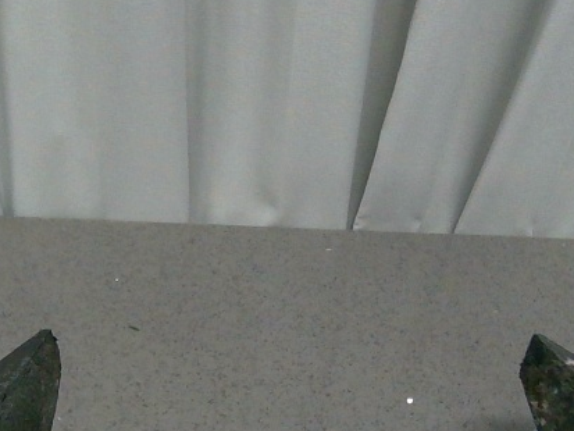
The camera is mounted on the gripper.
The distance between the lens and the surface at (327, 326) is 20.7 inches.
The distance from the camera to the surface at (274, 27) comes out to 21.8 inches.
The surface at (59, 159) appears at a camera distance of 23.9 inches.
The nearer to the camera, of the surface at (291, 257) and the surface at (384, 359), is the surface at (384, 359).
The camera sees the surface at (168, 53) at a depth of 21.7 inches.
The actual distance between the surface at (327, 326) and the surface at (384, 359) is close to 2.4 inches.
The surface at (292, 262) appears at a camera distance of 23.9 inches.
